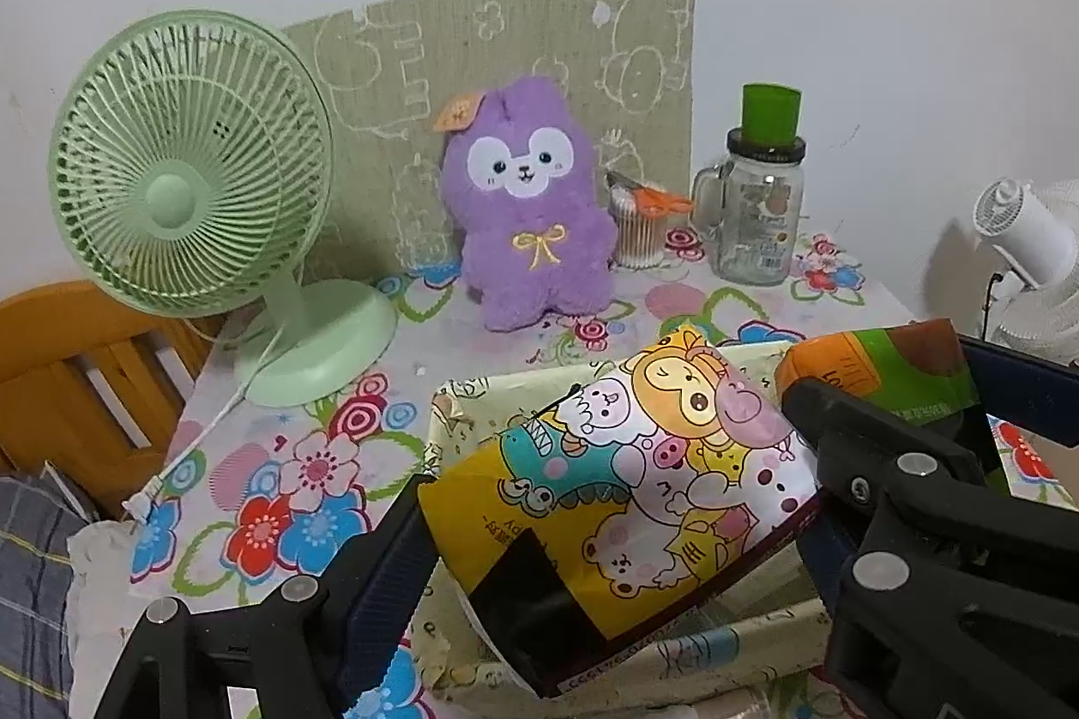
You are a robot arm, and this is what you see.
1. If the camera pans left, does the green desk fan at (191, 142) leave the frame earlier or later than whatever is at the centre right now?
later
2. Would a gripper entering from the right border of the photo reach the green lid sooner than one entering from the left border?
yes
3. If a gripper is opened to exactly fit the purple plush toy and then used on the green lid, would the opening be too wide or too narrow?
too wide
4. Would moving the gripper rightward in the image take it from the green lid toward the green desk fan at (191, 142)?
no
5. Would a gripper starting at the right edge of the image have less or more risk of hitting the white fan at (1068, 243) than one at the left edge?
more
6. Suppose the photo is turned upside down. Does the yellow cartoon-print tissue pack end up nearer the bottom than the green lid?
no
